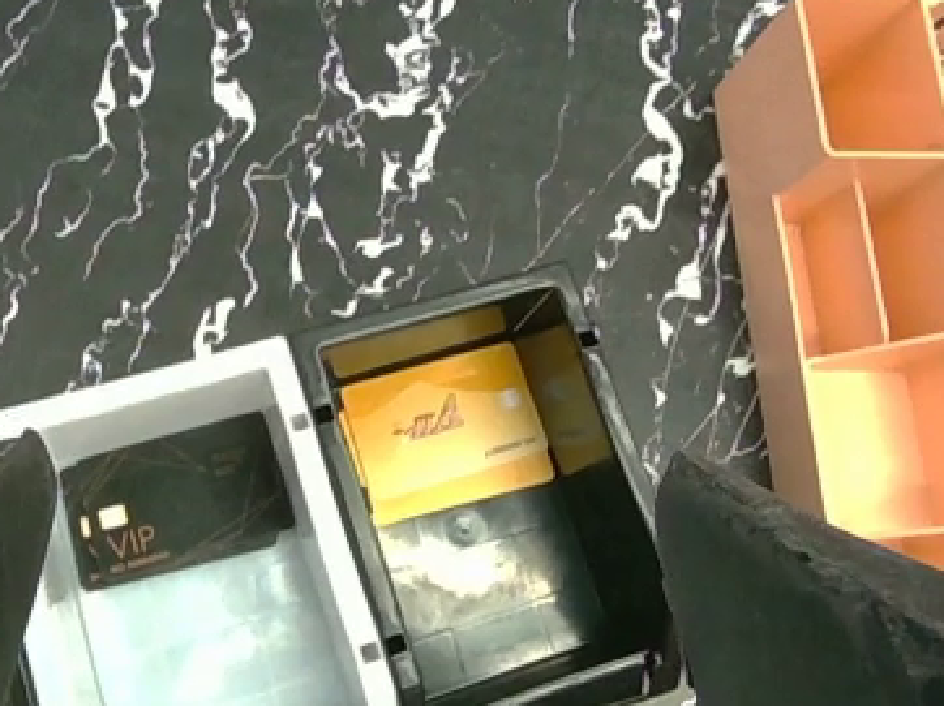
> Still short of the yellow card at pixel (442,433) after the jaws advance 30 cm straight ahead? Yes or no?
No
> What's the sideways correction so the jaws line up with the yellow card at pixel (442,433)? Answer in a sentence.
For the fingers to line up with the yellow card at pixel (442,433), the hand should shift 3.7 cm right.
